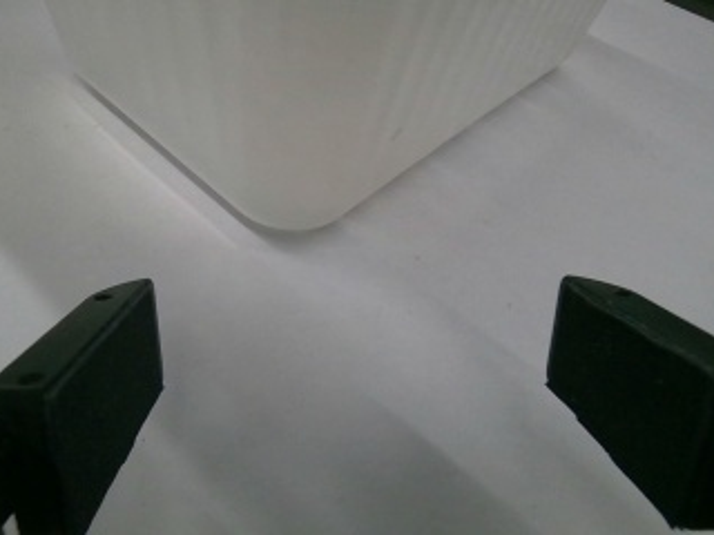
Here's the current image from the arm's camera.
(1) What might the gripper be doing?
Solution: Possibly approaching a white container, fingers open
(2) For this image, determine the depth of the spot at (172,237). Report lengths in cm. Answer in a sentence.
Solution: That's 14.4 centimetres.
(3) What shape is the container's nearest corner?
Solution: Rounded
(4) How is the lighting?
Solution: Dim, with soft shadows
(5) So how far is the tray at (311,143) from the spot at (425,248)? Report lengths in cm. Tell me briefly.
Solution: About 6.4 centimetres, straight-line.
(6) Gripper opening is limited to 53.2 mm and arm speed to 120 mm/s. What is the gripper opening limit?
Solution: The gripper opening limit is 53.2 mm.
